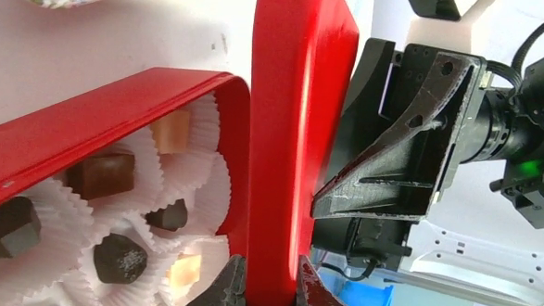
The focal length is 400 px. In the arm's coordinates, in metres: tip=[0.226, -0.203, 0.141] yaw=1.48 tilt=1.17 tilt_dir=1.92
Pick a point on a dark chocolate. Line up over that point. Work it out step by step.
Dark chocolate: pixel (8, 230)
Where the gripper would land: (76, 209)
Offset right in the image ≈ -0.029 m
Offset up in the image ≈ 0.002 m
Image right, in the arm's axes = (cos(yaw), sin(yaw)) = (cos(1.48), sin(1.48)) = (0.091, 0.996)
Image up, in the arm's axes = (-sin(yaw), cos(yaw)) = (-0.996, 0.091)
Move = offset right × image right + offset up × image up = -0.029 × (0.091, 0.996) + 0.002 × (-0.996, 0.091) = (-0.005, -0.029) m
New position = tip + move = (0.226, -0.203) + (-0.005, -0.029) = (0.221, -0.232) m
Length of the move = √((-0.005)² + (-0.029)²) = 0.029 m
Already lined up (within 0.02 m)? 0.029 ≥ 0.02, so no
